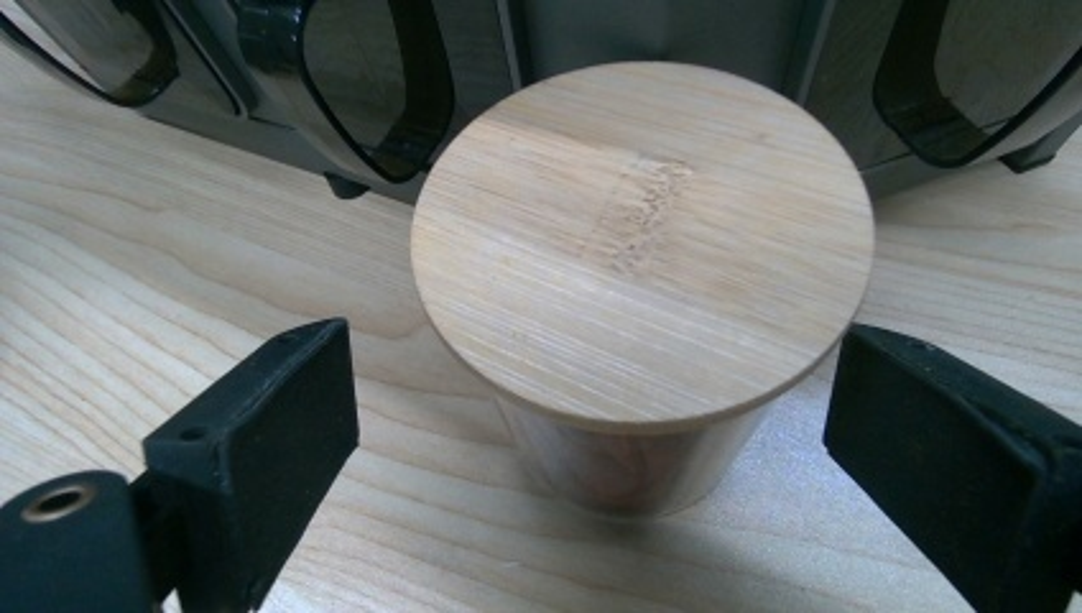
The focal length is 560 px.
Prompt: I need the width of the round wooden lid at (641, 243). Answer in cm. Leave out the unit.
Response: 6.5

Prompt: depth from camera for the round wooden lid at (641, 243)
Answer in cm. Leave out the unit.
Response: 7.9

